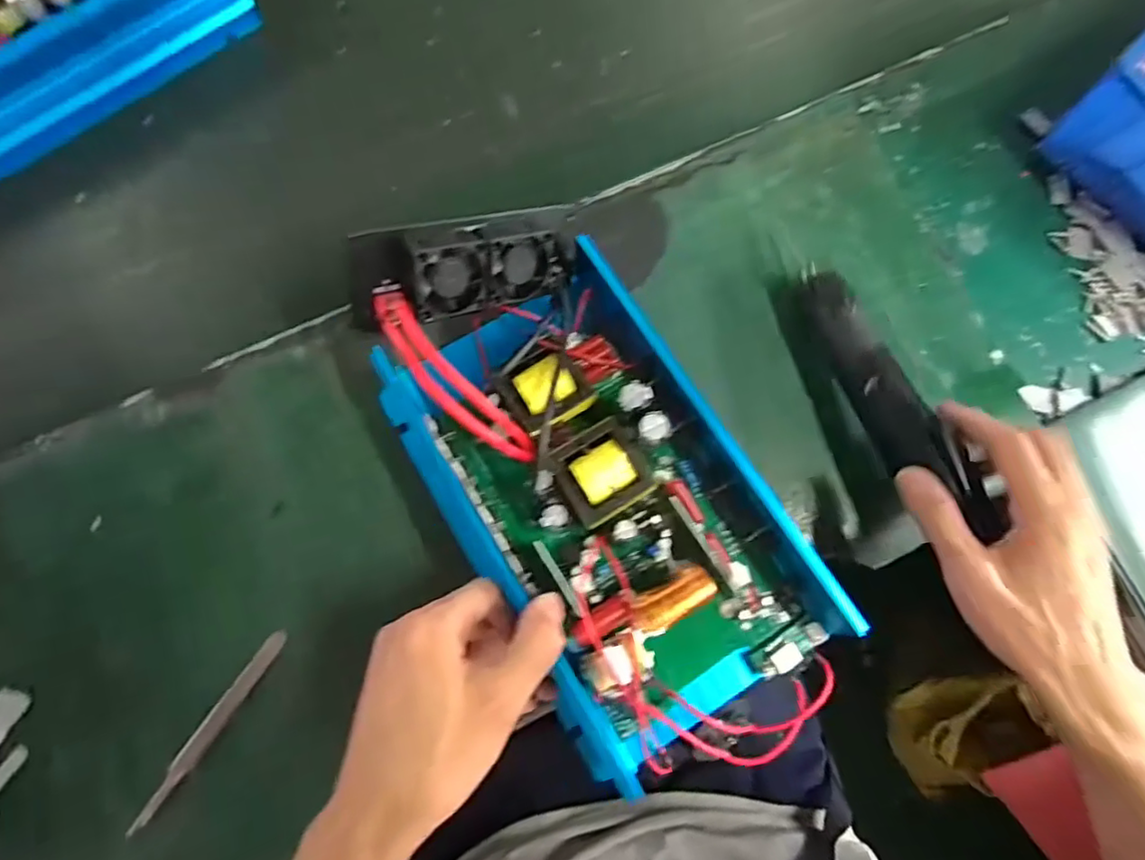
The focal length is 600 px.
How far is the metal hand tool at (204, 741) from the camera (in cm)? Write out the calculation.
Opposite edges: (284, 629), (127, 838)
Actual size parallel to the image plane ~ 14.9 cm
Apparent size = sqrt((284 - 127)**2 + (838 - 629)**2) = 261 px
Depth = focal length * actual size / apparent size = 600 * 14.9 / 261 = 34.3 cm
